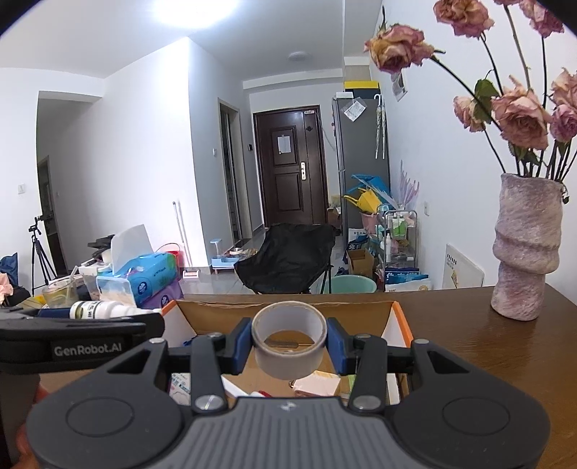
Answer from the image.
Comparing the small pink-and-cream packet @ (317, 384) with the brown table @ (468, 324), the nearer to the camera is the small pink-and-cream packet.
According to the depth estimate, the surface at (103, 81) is 2.3m from the camera.
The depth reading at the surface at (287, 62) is 3.2m.
